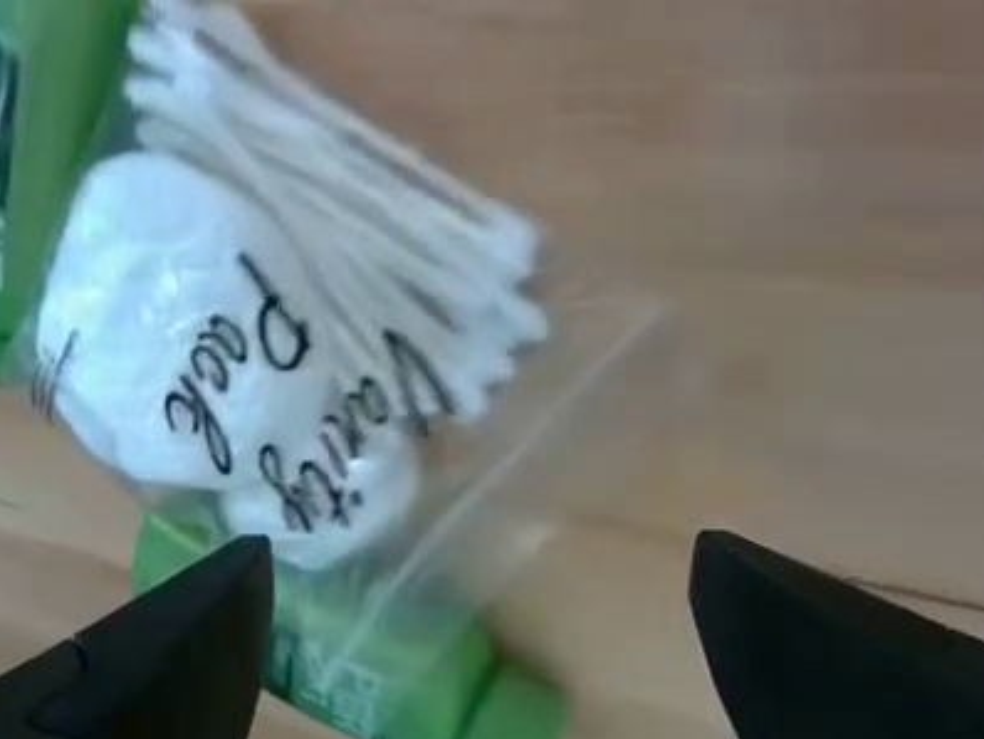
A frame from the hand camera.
[request] To move the packet located at (255,371) closer to the middle of the picture, which way would it have to go, left or right?
[reply] Right
[request] If you push the packet located at (255,371) toward the centre of the photo, on which side of it are you, left or right?
[reply] Left
